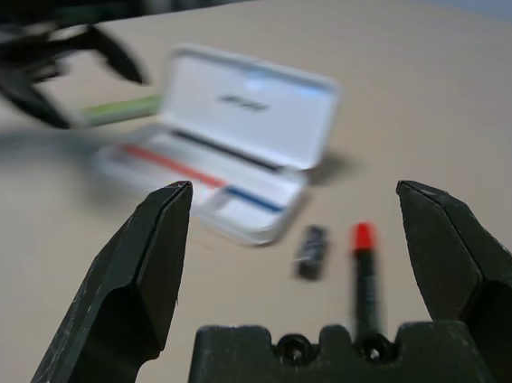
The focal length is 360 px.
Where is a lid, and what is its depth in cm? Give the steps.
Pixel: (267, 110)
Opposite edges: (234, 150), (259, 60)
Size in the image = √((259 − 234)² + (150 − 60)²) = 93 px
Physical size ≈ 9.2 cm
Depth = focal length × physical size ÷ size in the image = 360 × 9.2 ÷ 93 = 35.6 cm
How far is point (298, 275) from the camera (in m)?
0.260
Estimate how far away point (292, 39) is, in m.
0.729
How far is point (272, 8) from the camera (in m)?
0.947
